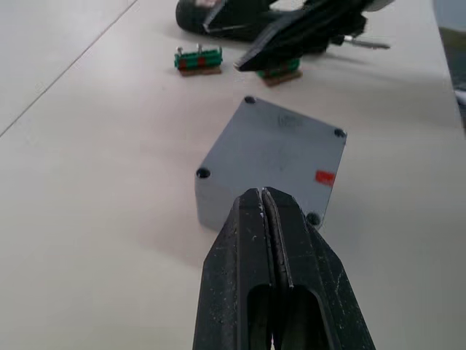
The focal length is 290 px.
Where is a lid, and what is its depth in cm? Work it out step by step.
Position in the image: (280, 149)
Edge pixels: (207, 154), (330, 195)
Apparent size = √((330 - 207)² + (195 - 154)²) = 130 px
Actual size ≈ 6.6 cm
Depth = focal length × actual size / apparent size = 290 × 6.6 / 130 = 14.7 cm
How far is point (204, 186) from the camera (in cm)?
14.3
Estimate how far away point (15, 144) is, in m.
0.209
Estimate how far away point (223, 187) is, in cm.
14.2
